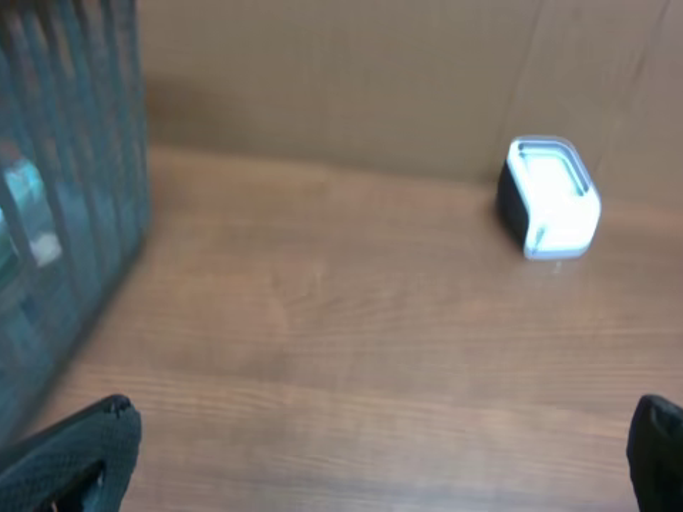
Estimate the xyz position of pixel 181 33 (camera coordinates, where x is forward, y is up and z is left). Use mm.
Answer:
(596, 281, 200)

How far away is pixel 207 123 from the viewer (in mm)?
663

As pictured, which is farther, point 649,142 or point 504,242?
point 649,142

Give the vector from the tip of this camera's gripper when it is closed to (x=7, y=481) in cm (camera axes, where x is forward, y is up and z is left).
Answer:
(-2.8, 0.3, 5.2)

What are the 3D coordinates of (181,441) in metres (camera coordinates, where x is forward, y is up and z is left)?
(0.332, -0.131, 0.112)

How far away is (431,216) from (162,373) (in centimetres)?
36.0

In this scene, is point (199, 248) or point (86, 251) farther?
point (199, 248)

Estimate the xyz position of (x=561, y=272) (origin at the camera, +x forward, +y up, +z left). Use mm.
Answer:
(514, -19, -253)

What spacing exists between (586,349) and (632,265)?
7.08 inches

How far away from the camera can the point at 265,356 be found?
15.62 inches

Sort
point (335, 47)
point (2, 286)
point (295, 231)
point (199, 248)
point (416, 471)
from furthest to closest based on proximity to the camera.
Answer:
point (335, 47) > point (295, 231) > point (199, 248) > point (416, 471) > point (2, 286)

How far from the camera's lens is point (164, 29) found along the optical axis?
1.954 feet

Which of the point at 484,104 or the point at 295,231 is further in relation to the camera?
the point at 484,104

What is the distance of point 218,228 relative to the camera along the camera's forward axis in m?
0.537

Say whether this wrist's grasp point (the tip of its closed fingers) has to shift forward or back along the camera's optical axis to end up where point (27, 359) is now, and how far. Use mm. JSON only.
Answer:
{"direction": "forward", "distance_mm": 198}

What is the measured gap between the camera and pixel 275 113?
2.109ft

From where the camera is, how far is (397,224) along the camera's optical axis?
56.8 cm

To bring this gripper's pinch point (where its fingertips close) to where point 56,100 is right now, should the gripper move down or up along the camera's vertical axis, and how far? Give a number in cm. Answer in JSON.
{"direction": "up", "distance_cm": 12.6}

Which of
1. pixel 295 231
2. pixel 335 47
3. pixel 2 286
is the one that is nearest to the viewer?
pixel 2 286

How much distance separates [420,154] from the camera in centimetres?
65.3

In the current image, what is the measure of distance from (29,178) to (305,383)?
233 mm

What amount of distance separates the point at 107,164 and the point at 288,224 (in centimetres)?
22.7

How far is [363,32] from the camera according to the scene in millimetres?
568

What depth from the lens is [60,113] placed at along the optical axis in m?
0.289

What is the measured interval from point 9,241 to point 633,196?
28.70 inches

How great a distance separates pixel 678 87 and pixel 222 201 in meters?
0.594

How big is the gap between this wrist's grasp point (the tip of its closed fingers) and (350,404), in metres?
0.282
